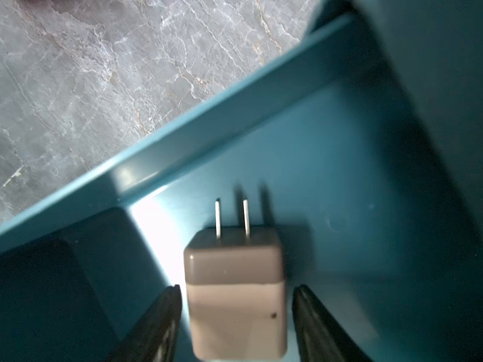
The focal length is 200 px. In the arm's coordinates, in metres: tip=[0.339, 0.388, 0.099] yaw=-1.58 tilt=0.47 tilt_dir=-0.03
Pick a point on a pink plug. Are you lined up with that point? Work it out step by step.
Pink plug: pixel (235, 316)
Going straight down, the gripper lands at: (237, 295)
Error right in the picture ≈ -0.001 m
Error up in the picture ≈ 0.001 m
Picture right, in the arm's axes = (cos(yaw), sin(yaw)) = (cos(-1.58), sin(-1.58)) = (-0.009, -1.000)
Picture up, in the arm's axes = (-sin(yaw), cos(yaw)) = (1.000, -0.009)
Move = error right × picture right + error up × picture up = -0.001 × (-0.009, -1.000) + 0.001 × (1.000, -0.009) = (0.001, 0.001) m
Target = tip + move = (0.339, 0.388) + (0.001, 0.001) = (0.340, 0.389) m
Length of the move = √(0.001² + 0.001²) = 0.001 m
Lined up (within 0.02 m)? 0.001 < 0.02, so yes
